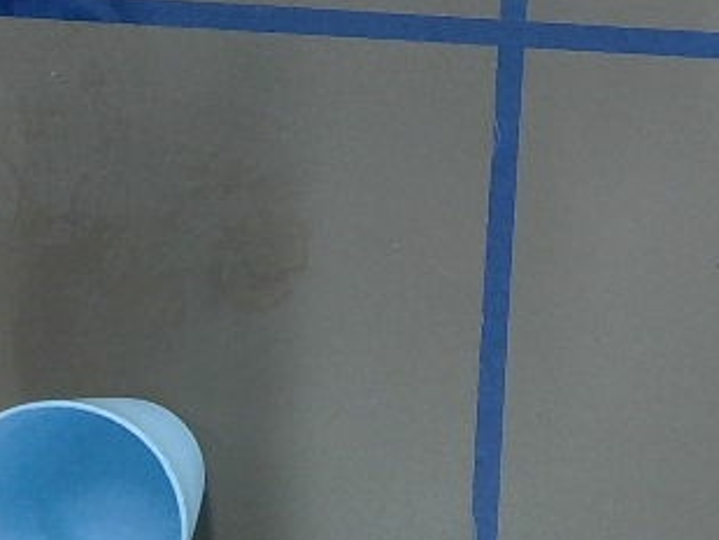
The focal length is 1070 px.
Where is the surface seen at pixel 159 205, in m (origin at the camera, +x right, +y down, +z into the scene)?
(-0.074, -0.024, 0.408)

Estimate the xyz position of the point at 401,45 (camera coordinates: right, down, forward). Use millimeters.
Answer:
(16, -85, 403)

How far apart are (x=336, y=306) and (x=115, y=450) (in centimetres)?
9.6

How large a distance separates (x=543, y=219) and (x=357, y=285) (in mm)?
74

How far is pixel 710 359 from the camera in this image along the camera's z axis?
400 mm

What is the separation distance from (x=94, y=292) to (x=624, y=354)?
200 millimetres

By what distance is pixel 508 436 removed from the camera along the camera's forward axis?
0.40 meters

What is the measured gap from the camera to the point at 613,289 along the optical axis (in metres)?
0.40

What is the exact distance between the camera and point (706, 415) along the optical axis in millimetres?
401

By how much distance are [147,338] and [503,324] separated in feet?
0.44

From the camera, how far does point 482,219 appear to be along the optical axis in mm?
403

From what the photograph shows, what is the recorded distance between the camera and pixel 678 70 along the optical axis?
1.308ft

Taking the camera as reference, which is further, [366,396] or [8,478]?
[366,396]

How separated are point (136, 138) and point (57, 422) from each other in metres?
0.11

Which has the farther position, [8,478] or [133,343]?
[133,343]

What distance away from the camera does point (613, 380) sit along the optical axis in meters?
0.40

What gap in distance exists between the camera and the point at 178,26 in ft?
1.33

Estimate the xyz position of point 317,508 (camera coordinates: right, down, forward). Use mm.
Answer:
(-15, 89, 408)

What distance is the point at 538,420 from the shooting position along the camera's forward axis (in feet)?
1.32

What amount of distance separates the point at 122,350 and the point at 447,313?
122mm
